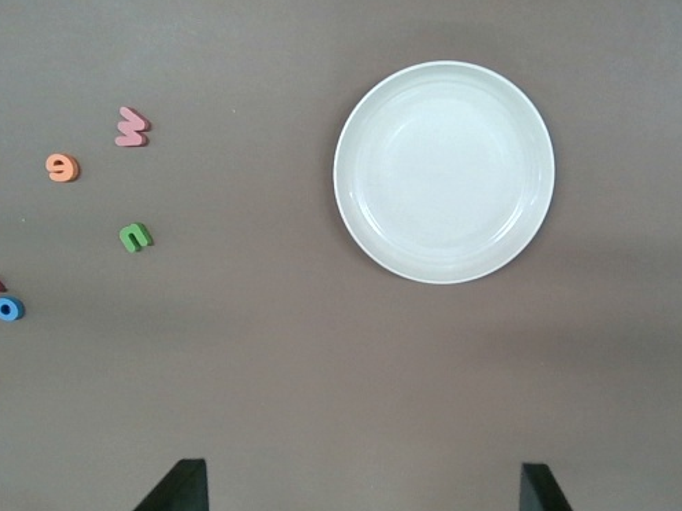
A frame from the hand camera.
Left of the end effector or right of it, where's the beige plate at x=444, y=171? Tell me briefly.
Right!

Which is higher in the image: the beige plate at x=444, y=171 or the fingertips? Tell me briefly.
In the image, the beige plate at x=444, y=171 appears higher than the fingertips.

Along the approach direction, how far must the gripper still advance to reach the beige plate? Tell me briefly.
34.7 cm more.

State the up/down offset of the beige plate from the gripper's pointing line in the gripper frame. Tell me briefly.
Jog 12.3 cm up.

